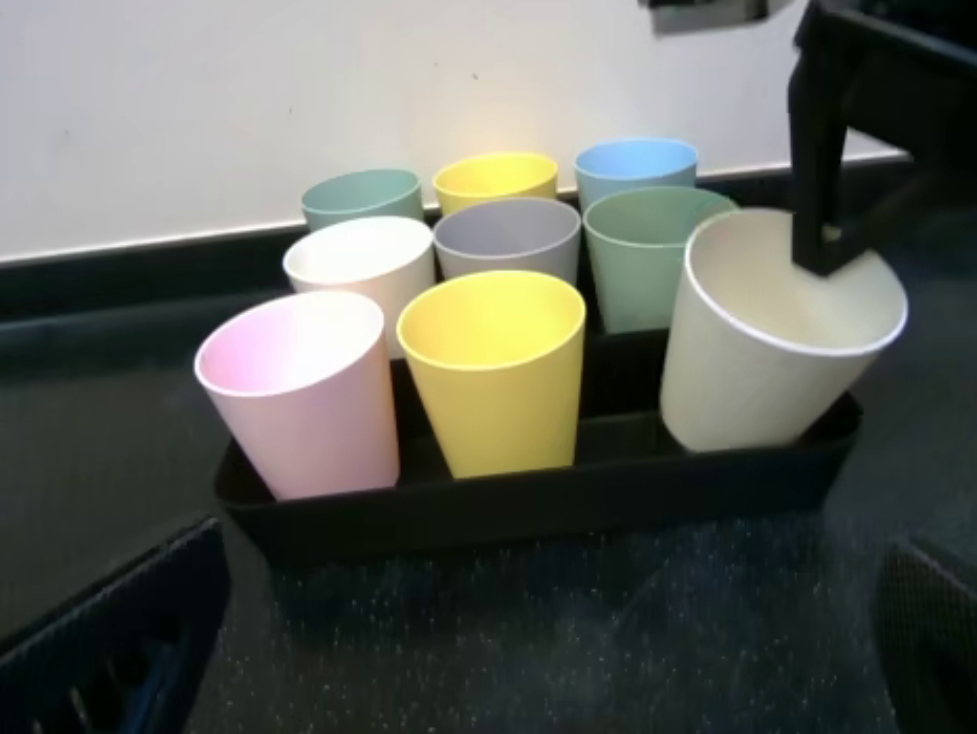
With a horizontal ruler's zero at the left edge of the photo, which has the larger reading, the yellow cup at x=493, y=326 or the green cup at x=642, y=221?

the green cup

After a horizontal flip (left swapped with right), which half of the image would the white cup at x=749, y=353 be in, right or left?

left

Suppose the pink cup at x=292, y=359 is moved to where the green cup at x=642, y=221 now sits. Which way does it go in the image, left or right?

right

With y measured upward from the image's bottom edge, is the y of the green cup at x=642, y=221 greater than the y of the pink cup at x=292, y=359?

yes

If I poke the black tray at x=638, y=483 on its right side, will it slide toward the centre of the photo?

yes

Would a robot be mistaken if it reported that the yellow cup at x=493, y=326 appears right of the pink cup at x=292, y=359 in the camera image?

no

